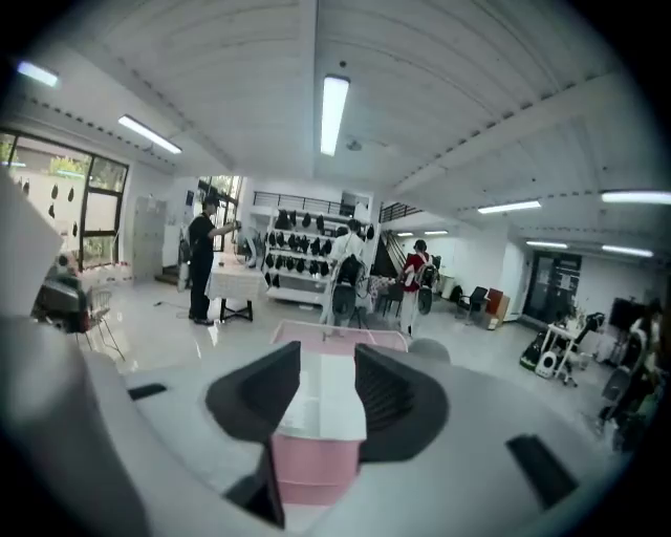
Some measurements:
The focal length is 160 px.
**Range to the point at (355, 121) in metres?**
1.54 m

**Less than 5 m between the lens and the point at (452, 189)?**
Yes

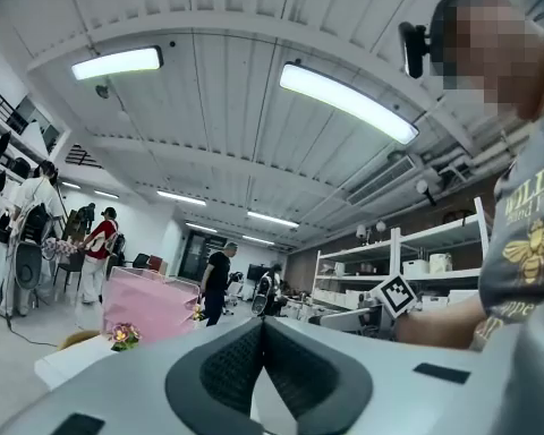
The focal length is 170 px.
**Range to the organizer at (145, 306) in metres?**
0.47 m

**Less than 7 m between the lens and the point at (111, 169)?**
Yes

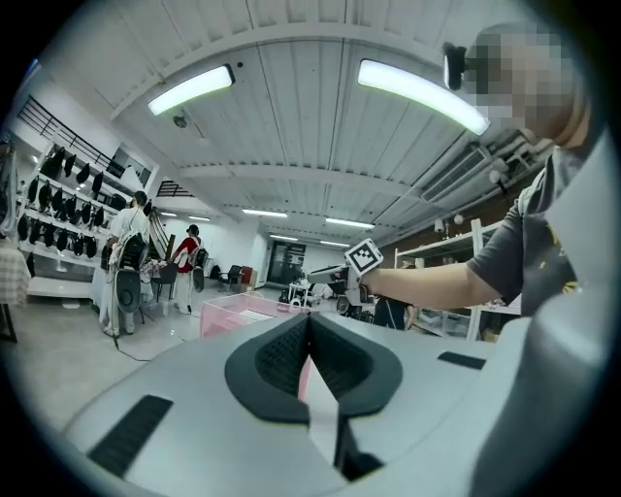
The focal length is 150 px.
**Range to the point at (402, 134) in metres?**
1.33 m

**Less than 1 m between the lens and the point at (311, 146)?**
No

